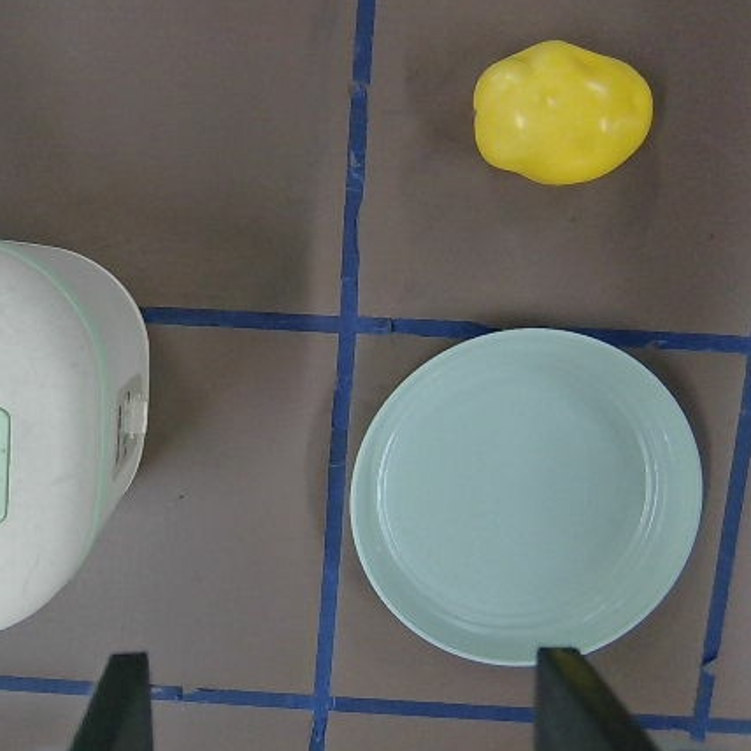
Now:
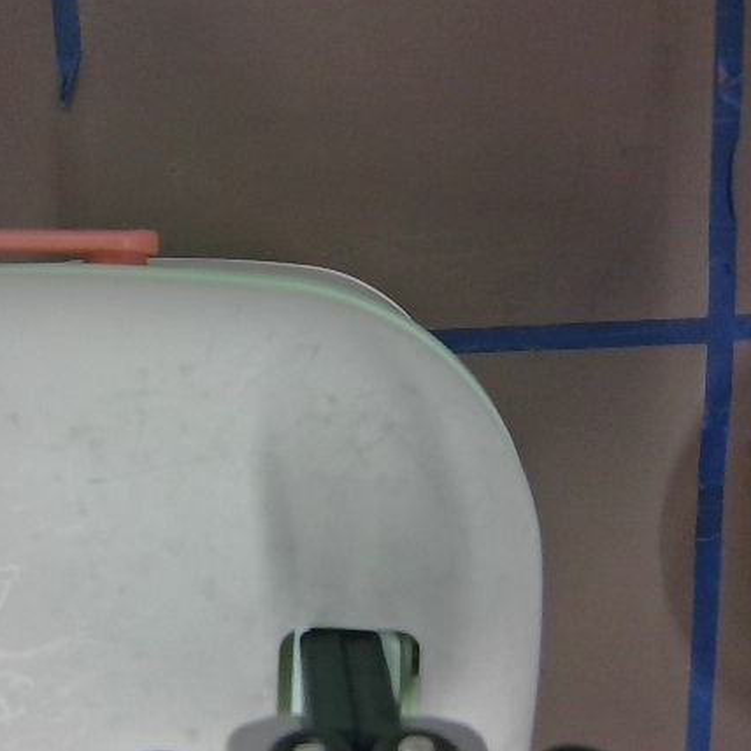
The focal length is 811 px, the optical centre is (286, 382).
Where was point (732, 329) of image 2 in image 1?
[355, 325]
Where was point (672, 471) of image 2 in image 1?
[314, 417]
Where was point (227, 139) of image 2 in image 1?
[31, 164]
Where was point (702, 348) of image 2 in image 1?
[336, 336]
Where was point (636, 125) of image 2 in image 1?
[297, 186]
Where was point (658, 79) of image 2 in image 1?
[312, 158]
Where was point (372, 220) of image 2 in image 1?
[125, 229]
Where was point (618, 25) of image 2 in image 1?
[288, 121]
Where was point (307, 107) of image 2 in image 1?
[87, 150]
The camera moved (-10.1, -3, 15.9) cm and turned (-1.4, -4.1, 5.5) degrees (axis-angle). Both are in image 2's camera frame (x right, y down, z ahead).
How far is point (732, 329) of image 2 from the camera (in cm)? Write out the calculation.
Match in image 1: (355, 325)
Lens distortion: small
Without the rotation = (355, 325) rotated by (1.4, 4.1, -5.5) degrees = (407, 295)
Disparity in x = 407 - 732 = -325 px
Pixels from centre = 407 - 286 = 121 px
Depth = (focal length * move right - pixels from centre * move ahead) / disparity = (811 * (-10.1) - 121 * 15.9) / (-325) = (-8191.1 - 1923.9) / (-325) = -10115 / (-325) = 31.1 cm
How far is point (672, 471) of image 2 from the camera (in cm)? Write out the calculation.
Match in image 1: (314, 417)
Lens distortion: small
Without the rotation = (314, 417) rotated by (1.4, 4.1, -5.5) degrees = (375, 392)
Disparity in x = 375 - 672 = -297 px
Pixels from centre = 375 - 286 = 89 px
Depth = (focal length * move right - pixels from centre * move ahead) / disparity = (811 * (-10.1) - 89 * 15.9) / (-297) = (-8191.1 - 1415.1) / (-297) = -9606.2 / (-297) = 32.3 cm
